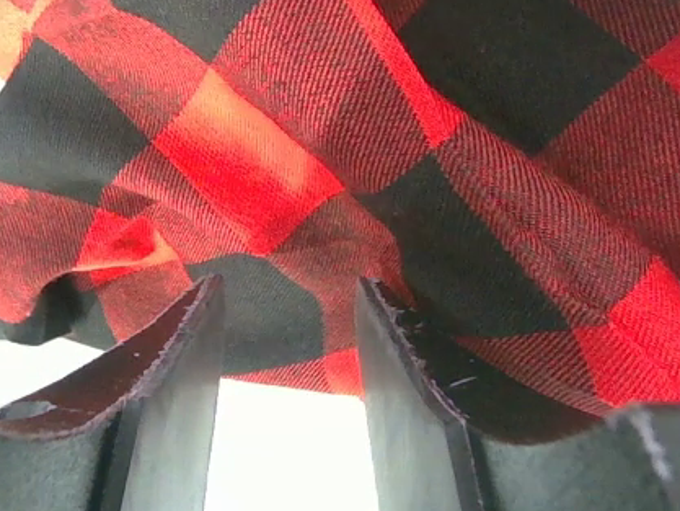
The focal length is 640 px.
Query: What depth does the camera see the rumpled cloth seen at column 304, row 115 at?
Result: 11.7 centimeters
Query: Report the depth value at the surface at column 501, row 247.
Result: 11.4 centimeters
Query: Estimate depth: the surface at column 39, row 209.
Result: 17.0 centimeters
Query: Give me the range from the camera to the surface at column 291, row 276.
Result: 15.8 centimeters
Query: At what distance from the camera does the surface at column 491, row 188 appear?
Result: 11.0 centimeters
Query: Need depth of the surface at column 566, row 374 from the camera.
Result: 12.0 centimeters
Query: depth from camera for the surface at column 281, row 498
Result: 25.8 centimeters
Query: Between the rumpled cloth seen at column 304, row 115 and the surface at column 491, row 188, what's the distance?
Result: 3.6 centimeters
